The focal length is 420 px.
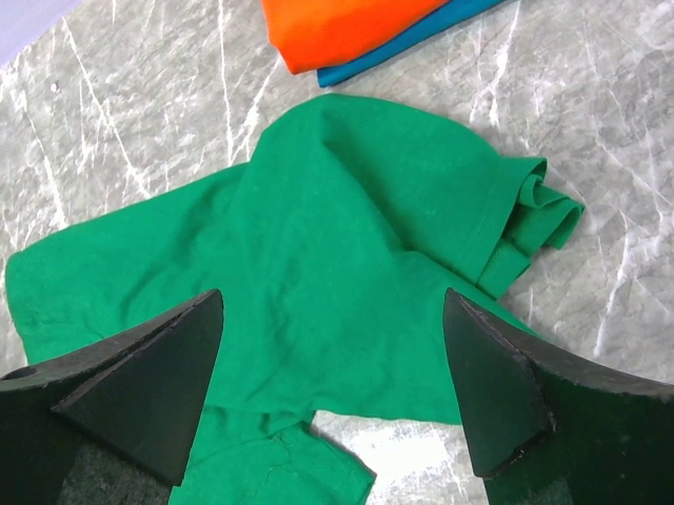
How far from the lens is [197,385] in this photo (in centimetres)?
12.4

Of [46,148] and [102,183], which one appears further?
[46,148]

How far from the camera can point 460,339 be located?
0.124 m

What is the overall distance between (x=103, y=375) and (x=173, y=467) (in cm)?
4.4

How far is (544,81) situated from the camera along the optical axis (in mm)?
301

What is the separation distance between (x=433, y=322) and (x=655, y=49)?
0.785 ft

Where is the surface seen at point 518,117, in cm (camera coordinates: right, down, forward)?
(12.8, -9.9, 30.5)

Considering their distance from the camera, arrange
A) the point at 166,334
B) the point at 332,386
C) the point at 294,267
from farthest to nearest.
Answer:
the point at 332,386 > the point at 294,267 > the point at 166,334

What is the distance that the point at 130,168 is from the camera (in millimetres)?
439

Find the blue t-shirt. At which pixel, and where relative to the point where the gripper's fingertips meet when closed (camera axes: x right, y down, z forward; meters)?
[407,43], offset (0.055, -0.185, 0.182)

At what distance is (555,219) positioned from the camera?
10.33 inches

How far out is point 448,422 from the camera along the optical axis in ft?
0.958

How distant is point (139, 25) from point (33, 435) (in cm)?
52.4

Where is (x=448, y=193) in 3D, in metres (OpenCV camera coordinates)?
(0.070, -0.039, 0.281)

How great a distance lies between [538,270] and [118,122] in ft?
1.471

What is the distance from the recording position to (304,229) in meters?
0.299

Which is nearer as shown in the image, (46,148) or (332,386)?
(332,386)

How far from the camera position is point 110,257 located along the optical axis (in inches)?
16.62
